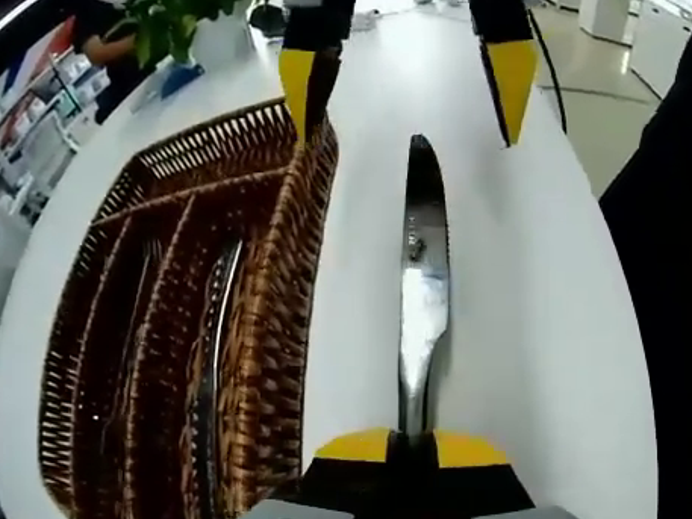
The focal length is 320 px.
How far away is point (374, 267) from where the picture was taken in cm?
19.4

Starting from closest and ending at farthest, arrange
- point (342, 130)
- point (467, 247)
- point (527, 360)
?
point (527, 360), point (467, 247), point (342, 130)

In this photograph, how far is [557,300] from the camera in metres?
0.149

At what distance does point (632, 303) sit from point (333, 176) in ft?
0.754

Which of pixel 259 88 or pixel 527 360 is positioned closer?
pixel 527 360

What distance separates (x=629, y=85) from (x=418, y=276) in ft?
8.211

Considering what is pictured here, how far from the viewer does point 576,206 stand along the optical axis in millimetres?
176

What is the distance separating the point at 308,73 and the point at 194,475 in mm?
234

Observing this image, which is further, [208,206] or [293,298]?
[208,206]

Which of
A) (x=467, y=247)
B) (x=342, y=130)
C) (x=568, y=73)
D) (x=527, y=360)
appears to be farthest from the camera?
(x=568, y=73)

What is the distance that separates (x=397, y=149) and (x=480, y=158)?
0.067 metres

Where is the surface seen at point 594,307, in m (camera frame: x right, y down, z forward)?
(0.139, 0.027, 0.139)

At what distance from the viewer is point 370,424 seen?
147 millimetres

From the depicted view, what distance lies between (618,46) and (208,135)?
346.7 cm

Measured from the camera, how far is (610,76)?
54.08 inches

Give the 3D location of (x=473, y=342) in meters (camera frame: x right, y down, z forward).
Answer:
(0.065, 0.044, 0.153)

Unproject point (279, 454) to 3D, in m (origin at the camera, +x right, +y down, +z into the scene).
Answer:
(-0.036, 0.090, 0.129)

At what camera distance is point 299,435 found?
15.0 centimetres

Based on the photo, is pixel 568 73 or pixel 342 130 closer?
pixel 342 130

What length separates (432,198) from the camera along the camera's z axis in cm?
13.5

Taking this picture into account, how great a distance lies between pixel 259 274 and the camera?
0.148 metres

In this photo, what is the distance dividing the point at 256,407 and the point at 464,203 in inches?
6.83

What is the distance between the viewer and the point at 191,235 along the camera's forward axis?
0.205 m
